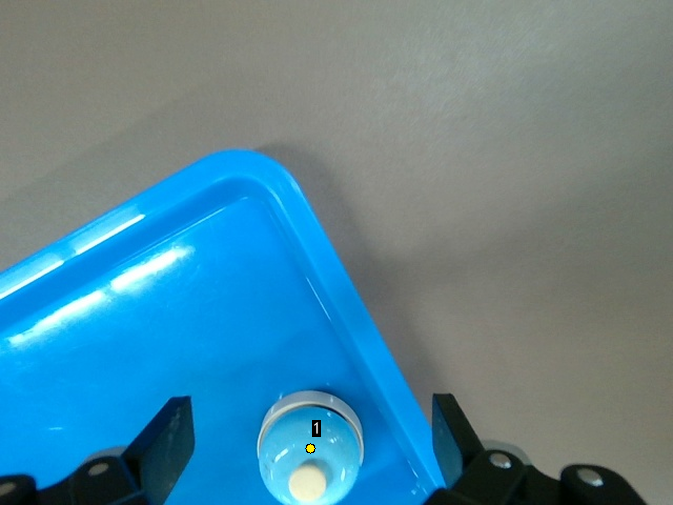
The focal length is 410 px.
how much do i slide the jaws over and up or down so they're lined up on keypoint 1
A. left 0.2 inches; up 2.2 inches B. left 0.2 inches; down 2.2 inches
B
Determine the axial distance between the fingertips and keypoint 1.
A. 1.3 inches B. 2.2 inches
B
